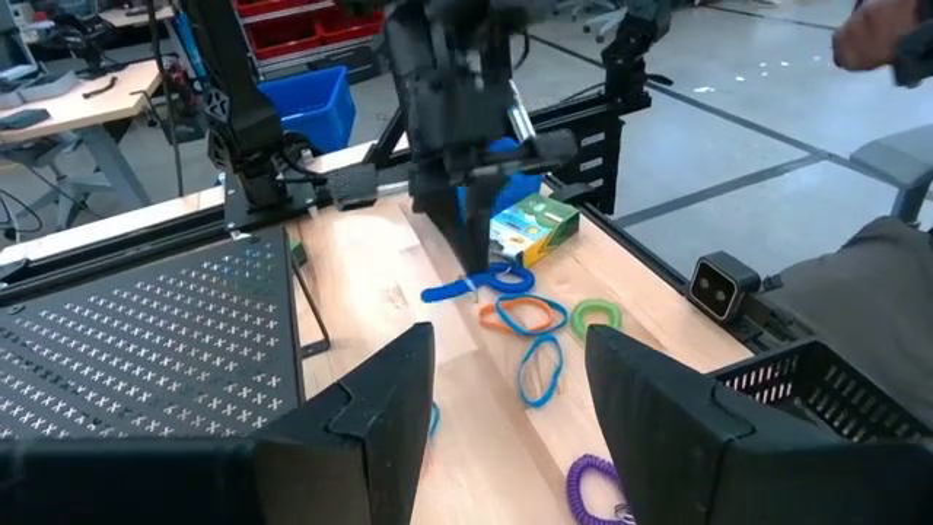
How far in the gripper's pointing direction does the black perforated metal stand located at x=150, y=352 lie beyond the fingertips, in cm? 15.3 cm
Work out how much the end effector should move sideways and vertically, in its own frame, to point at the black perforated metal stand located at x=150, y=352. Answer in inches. 8.1 in to the left, then 3.6 in down
